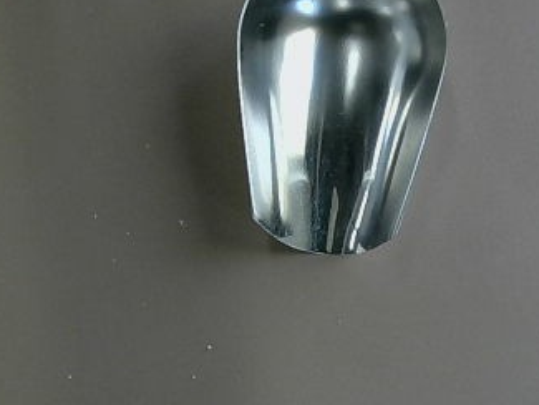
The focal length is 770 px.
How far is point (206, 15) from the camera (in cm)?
39.7
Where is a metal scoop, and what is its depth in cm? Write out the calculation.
Location: (340, 42)
Endpoints: (239, 24), (443, 24)
Apparent span = 443 - 239 = 204 px
Actual span ~ 9.4 cm
Distance from the camera = focal length * actual span / apparent span = 770 * 9.4 / 204 = 35.5 cm
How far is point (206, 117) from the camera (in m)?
0.392
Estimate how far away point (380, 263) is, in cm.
38.4
